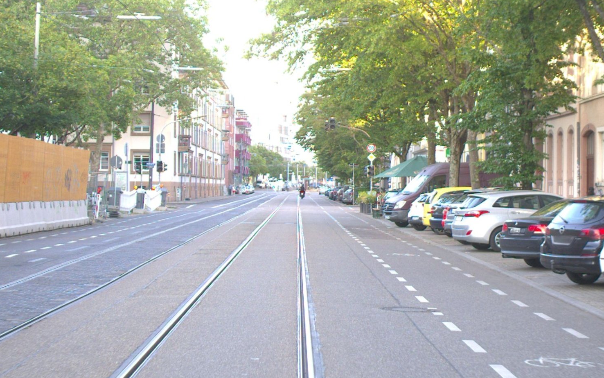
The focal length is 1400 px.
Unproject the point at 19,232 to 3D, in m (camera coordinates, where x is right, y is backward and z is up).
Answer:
(-8.29, -41.24, -1.26)

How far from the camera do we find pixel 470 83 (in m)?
46.0

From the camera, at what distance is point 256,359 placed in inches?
493

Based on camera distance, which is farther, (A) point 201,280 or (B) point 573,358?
(A) point 201,280

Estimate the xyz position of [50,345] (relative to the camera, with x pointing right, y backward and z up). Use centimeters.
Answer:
(-245, -1369, -151)

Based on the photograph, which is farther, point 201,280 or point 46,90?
point 46,90

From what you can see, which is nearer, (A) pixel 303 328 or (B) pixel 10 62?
(A) pixel 303 328

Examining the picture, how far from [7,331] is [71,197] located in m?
36.5

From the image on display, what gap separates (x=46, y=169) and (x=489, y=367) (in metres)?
34.6

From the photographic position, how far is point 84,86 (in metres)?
62.4

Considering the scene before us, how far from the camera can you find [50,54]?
67466 millimetres

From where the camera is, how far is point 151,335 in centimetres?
1448

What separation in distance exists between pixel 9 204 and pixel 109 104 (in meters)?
35.4

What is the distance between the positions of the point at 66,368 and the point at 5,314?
540 centimetres

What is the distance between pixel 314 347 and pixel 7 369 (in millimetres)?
3211

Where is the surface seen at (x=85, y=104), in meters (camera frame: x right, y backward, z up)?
(-10.35, -67.24, 4.01)

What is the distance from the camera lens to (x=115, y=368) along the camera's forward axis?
1182cm

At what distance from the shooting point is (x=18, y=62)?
61.0 metres

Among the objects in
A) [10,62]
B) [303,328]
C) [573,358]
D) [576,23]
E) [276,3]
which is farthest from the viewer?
[10,62]

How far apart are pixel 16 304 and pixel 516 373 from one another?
8.27 metres

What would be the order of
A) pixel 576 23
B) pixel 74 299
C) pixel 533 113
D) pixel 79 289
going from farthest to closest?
pixel 533 113 > pixel 576 23 > pixel 79 289 > pixel 74 299

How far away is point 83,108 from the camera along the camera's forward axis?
224ft

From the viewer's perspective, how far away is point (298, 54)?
47655mm
